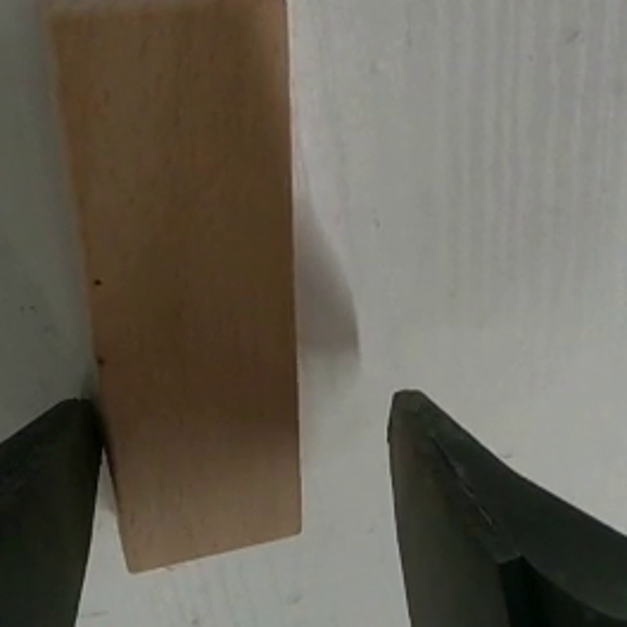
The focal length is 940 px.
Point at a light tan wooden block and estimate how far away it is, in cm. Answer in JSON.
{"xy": [167, 67], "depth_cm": 11.4}
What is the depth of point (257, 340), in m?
0.136
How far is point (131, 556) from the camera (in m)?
0.150
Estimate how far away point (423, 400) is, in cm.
13.9
